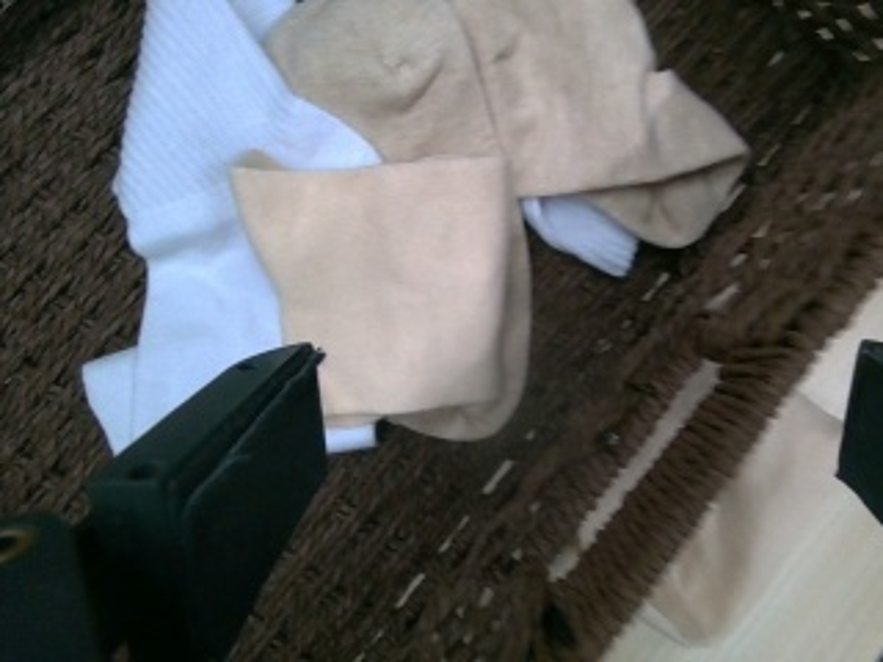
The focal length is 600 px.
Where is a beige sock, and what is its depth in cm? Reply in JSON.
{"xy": [387, 241], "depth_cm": 18.9}
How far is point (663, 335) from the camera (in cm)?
19.1
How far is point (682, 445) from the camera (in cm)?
14.5
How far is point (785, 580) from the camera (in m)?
0.249
